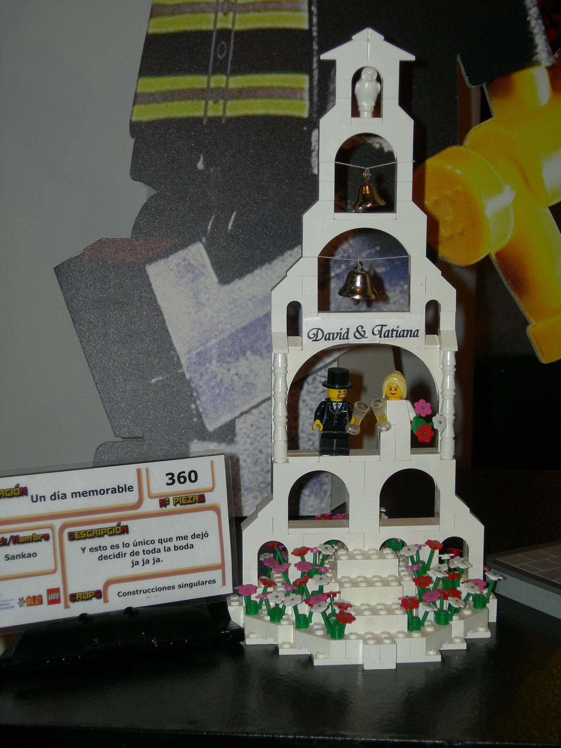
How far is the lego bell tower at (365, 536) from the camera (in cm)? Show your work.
Edges: (325, 51), (369, 669)
Physical size ≈ 32.1 cm
Size in pixels = √((369 - 325)² + (669 - 51)²) = 620 px
Focal length ≈ 1600 px
Distance = focal length · physical size / size in pixels = 1600 · 32.1 / 620 = 82.8 cm
